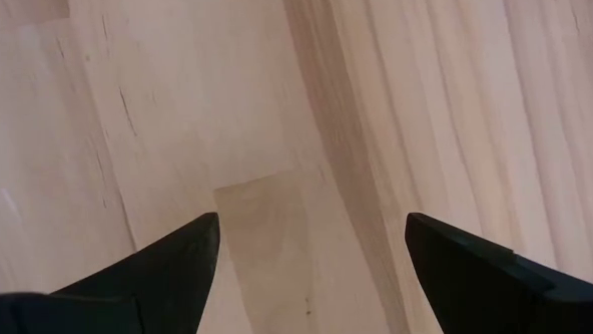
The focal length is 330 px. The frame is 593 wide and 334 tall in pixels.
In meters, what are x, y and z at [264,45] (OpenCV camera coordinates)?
(-0.018, -0.068, 0.183)

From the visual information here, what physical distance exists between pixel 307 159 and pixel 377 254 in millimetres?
72

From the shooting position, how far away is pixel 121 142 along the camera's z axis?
167mm

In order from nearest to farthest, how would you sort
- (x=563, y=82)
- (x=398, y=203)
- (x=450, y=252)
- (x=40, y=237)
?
(x=450, y=252), (x=40, y=237), (x=398, y=203), (x=563, y=82)

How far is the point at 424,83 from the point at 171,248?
18.3 cm

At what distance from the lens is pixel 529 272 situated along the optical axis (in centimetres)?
6.7

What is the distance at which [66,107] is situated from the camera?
0.529 ft

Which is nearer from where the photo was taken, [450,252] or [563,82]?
[450,252]

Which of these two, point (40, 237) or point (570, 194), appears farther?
point (570, 194)

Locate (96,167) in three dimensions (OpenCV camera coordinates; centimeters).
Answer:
(-10.4, 0.0, 16.4)

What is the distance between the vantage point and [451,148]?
209mm

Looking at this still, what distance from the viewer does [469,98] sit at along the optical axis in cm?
21.1

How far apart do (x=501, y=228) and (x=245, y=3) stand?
215mm

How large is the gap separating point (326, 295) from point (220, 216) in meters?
0.078

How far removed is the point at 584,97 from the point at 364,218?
185 millimetres

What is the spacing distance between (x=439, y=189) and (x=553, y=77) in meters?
0.116

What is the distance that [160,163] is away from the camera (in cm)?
17.1

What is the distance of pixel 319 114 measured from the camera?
0.621ft

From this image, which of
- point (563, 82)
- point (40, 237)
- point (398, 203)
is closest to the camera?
point (40, 237)

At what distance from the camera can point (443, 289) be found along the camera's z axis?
8.7cm

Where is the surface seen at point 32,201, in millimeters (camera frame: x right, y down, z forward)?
(-133, 17, 158)

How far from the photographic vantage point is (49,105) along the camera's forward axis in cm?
15.9

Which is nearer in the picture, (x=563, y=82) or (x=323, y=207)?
(x=323, y=207)
